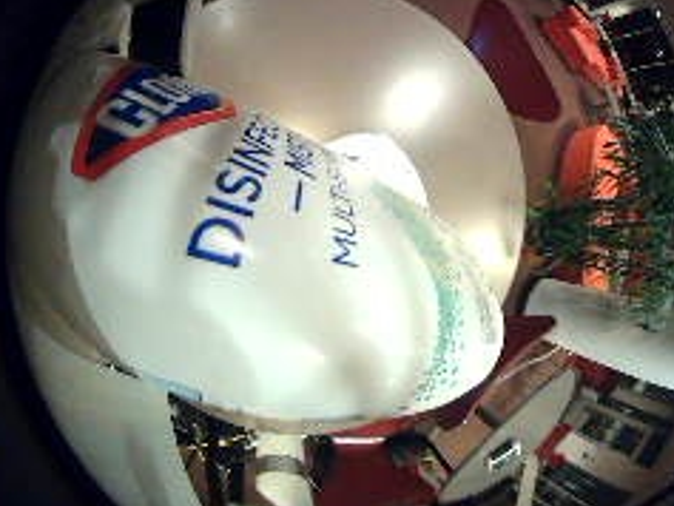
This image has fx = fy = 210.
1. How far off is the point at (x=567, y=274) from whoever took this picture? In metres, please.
1.193
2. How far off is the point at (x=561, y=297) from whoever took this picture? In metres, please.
1.056
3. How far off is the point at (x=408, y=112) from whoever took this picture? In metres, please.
0.308
